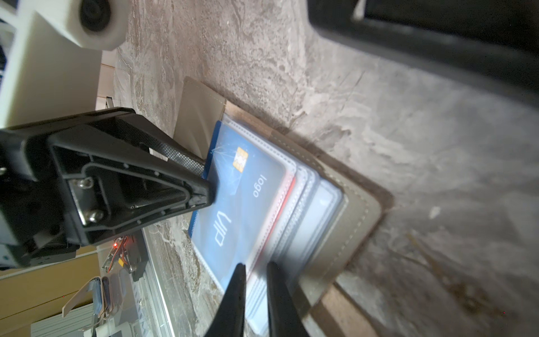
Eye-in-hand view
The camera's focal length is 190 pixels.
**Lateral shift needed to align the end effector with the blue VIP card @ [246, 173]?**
Left: 0.5 cm

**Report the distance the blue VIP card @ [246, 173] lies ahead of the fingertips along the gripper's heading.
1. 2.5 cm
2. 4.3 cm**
1. 2.5 cm

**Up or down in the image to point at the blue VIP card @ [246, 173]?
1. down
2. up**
2. up

